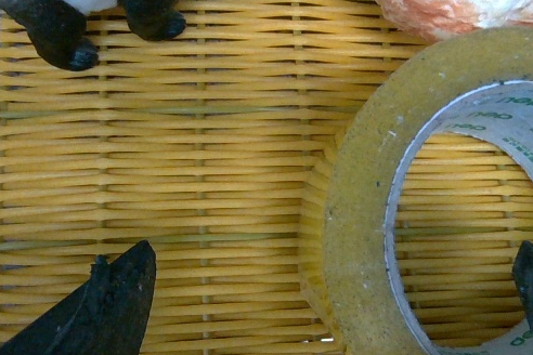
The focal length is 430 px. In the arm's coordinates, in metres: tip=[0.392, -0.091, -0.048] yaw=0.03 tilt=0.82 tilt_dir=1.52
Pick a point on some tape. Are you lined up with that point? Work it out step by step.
Tape: pixel (362, 226)
Where the gripper would land if lowered straight down: (334, 257)
Offset right in the image ≈ 0.006 m
Offset up in the image ≈ 0.006 m
Image right, in the arm's axes = (cos(yaw), sin(yaw)) = (cos(0.03), sin(0.03)) = (1.000, 0.030)
Image up, in the arm's axes = (-sin(yaw), cos(yaw)) = (-0.030, 1.000)
Move = offset right × image right + offset up × image up = 0.006 × (1.000, 0.030) + 0.006 × (-0.030, 1.000) = (0.006, 0.006) m
Goal = tip + move = (0.392, -0.091) + (0.006, 0.006) = (0.398, -0.085) m
Distance to move = √(0.006² + 0.006²) = 0.008 m
Lined up (within 0.02 m)? 0.008 < 0.02, so yes
